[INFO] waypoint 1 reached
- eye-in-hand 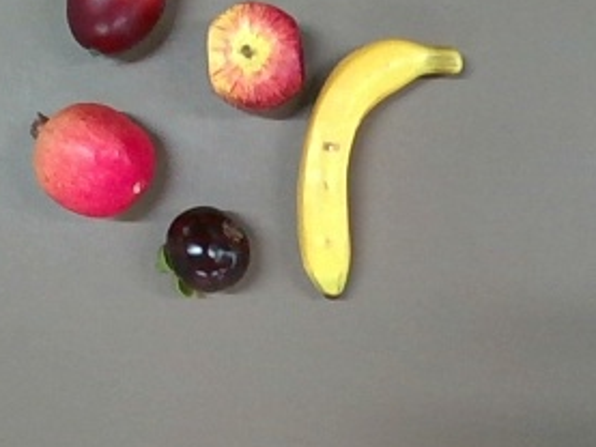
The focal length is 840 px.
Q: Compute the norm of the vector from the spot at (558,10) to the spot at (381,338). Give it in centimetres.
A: 26.7
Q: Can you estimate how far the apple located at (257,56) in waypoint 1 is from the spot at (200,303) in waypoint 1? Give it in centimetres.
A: 18.8
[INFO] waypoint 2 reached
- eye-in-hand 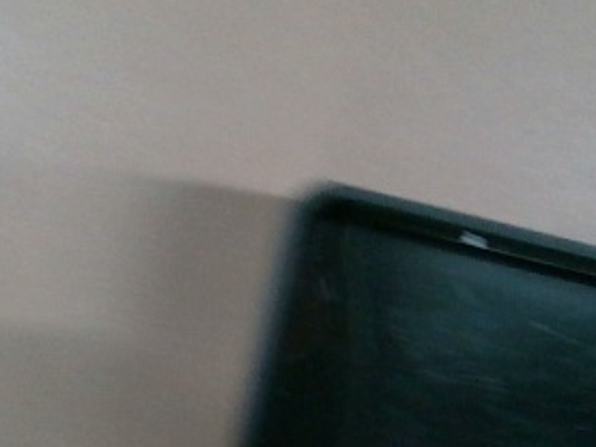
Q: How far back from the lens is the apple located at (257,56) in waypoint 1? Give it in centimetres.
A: 56.0
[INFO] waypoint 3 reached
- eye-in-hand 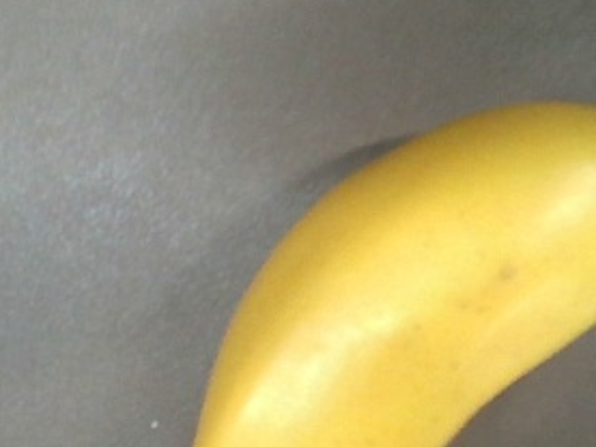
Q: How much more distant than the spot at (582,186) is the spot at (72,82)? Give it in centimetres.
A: 3.8
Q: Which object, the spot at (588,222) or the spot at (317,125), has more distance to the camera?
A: spot at (317,125)
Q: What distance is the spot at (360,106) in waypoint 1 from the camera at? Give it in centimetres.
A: 58.4
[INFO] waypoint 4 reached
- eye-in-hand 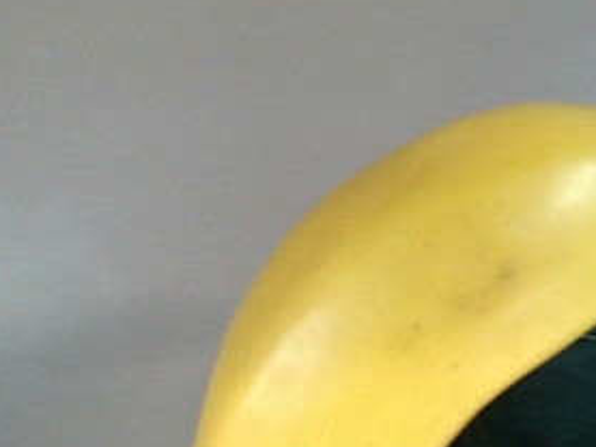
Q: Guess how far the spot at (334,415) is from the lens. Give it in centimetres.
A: 11.0
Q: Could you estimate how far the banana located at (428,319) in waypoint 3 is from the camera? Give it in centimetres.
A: 11.0
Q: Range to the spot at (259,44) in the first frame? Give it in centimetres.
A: 55.9
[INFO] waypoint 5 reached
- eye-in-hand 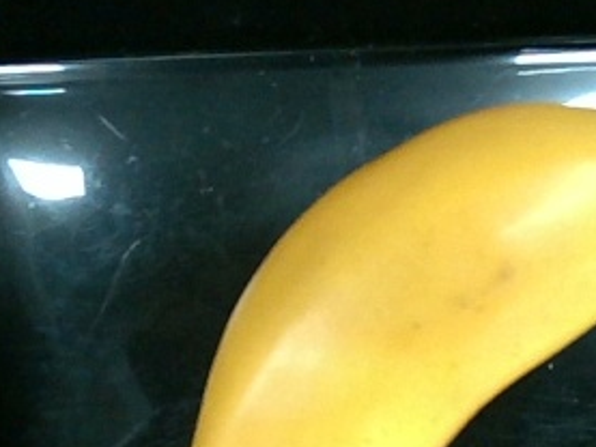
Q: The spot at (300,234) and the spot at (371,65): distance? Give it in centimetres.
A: 15.2
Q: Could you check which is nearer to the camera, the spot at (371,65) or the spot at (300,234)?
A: spot at (300,234)
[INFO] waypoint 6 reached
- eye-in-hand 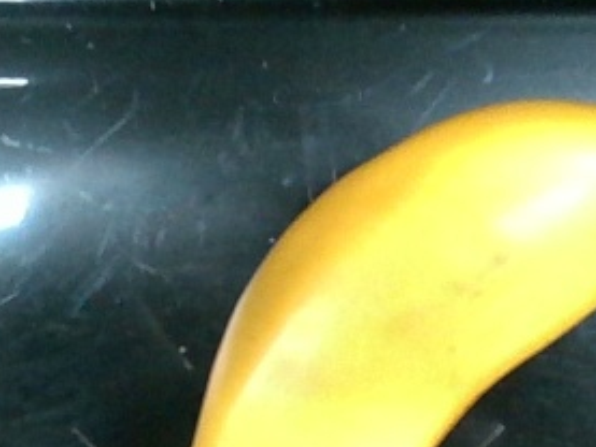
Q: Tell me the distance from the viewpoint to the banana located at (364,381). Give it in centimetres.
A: 11.5
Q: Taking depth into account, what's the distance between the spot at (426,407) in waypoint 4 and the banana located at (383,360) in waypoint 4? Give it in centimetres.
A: 0.9
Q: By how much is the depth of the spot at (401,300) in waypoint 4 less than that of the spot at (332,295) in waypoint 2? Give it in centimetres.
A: 23.8
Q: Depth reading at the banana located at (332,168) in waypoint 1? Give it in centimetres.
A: 58.2
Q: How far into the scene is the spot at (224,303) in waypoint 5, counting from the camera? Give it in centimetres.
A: 26.8
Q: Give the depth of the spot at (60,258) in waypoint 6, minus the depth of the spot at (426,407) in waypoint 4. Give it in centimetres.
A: 5.0
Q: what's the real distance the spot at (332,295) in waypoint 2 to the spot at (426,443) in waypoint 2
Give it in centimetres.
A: 7.7
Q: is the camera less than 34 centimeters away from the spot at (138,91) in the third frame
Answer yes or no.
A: yes
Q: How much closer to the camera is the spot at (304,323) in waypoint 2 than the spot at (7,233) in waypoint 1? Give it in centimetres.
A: 29.1
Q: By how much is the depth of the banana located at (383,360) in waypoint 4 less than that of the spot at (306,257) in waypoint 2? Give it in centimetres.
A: 23.6
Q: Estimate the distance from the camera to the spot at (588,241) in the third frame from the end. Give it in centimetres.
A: 10.7
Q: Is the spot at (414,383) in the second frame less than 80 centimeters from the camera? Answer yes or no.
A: yes
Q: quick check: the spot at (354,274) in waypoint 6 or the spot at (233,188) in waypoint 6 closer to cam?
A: spot at (354,274) in waypoint 6
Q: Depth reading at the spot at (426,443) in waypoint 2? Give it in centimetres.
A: 35.1
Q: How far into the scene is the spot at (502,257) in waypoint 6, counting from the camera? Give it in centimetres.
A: 11.8
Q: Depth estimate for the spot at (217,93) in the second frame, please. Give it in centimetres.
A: 34.1
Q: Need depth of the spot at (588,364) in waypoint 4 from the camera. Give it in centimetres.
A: 35.9
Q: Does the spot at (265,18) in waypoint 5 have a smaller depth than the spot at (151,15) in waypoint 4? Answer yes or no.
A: yes
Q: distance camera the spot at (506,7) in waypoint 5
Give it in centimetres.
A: 23.0
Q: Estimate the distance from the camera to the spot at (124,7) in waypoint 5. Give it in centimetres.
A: 22.0
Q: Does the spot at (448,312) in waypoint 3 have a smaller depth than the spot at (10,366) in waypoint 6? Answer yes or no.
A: yes
